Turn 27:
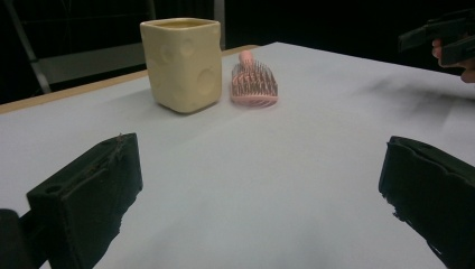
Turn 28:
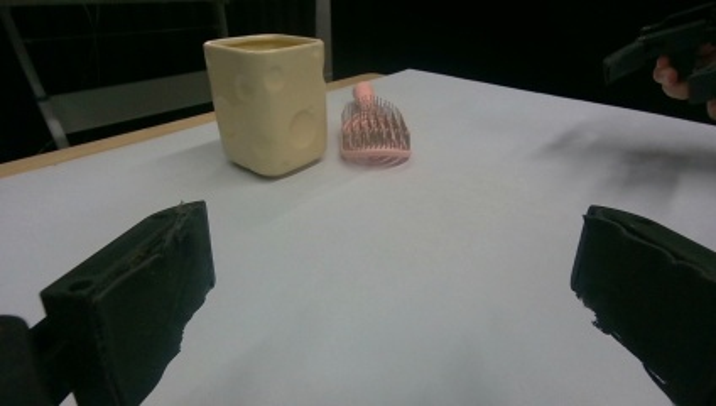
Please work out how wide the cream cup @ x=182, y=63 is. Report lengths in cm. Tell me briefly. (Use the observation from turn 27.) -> Around 9.8 cm, I'd say.
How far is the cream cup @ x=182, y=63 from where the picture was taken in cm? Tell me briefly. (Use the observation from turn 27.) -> 28.8 cm from the camera.
